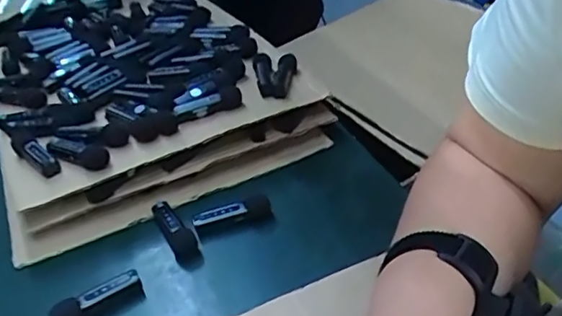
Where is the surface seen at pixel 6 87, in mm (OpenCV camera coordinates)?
(-284, -73, 561)

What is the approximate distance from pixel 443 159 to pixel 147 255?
241 millimetres

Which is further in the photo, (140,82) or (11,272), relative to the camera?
(140,82)

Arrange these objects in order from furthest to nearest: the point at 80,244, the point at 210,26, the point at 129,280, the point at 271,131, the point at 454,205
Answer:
the point at 210,26, the point at 271,131, the point at 80,244, the point at 129,280, the point at 454,205

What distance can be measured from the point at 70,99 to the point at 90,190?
0.429 ft

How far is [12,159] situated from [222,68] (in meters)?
0.21

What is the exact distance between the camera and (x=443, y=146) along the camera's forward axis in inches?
16.11

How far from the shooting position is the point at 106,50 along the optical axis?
578mm

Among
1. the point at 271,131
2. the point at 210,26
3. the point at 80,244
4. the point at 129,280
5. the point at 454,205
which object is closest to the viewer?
the point at 454,205

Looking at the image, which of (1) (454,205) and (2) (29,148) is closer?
(1) (454,205)

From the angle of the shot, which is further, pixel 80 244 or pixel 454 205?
pixel 80 244

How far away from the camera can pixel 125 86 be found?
531 mm

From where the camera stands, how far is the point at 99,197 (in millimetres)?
451

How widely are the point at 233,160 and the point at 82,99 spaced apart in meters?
0.17

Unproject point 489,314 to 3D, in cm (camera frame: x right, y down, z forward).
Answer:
(11.6, 8.7, 30.1)

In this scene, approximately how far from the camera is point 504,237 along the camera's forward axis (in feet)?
1.13

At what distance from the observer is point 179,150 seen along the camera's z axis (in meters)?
0.47

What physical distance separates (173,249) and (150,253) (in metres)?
0.02

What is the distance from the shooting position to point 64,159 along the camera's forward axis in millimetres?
463

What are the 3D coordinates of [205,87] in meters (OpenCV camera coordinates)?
(-0.071, -0.066, 0.510)

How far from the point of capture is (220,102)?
0.49m

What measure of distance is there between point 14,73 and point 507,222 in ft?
1.64

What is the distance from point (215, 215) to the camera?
0.44 m
